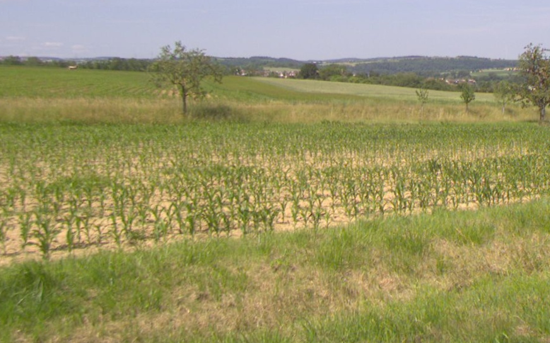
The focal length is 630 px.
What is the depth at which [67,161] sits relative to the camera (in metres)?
16.2

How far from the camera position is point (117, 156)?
1759 cm

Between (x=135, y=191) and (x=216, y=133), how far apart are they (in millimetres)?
13385

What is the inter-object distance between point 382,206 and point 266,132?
58.5ft

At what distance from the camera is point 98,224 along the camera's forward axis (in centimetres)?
906

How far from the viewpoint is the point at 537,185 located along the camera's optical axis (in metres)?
13.3

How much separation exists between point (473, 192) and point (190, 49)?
30.0 metres

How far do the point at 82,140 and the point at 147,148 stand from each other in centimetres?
366

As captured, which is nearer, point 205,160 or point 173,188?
point 173,188

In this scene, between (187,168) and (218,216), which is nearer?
(218,216)

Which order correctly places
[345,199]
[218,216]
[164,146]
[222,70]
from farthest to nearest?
[222,70]
[164,146]
[345,199]
[218,216]

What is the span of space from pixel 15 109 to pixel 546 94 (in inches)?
1414

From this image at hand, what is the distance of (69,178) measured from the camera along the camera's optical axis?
13337 mm

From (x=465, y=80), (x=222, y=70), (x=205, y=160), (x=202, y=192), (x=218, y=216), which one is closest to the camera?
(x=218, y=216)

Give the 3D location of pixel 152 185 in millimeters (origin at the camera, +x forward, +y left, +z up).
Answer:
(11507, 2047, -204)

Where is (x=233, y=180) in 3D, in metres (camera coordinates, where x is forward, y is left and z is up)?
(12.92, 0.78, -0.15)

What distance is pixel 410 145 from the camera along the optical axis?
22.6m

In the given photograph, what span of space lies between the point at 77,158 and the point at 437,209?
9.97m

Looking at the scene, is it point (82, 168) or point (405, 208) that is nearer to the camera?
point (405, 208)

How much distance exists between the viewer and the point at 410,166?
50.6ft

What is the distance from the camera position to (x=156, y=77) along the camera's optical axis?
3912cm

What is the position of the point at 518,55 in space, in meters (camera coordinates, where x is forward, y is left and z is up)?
(48.43, -19.93, 9.14)

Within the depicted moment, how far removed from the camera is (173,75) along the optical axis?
131 ft
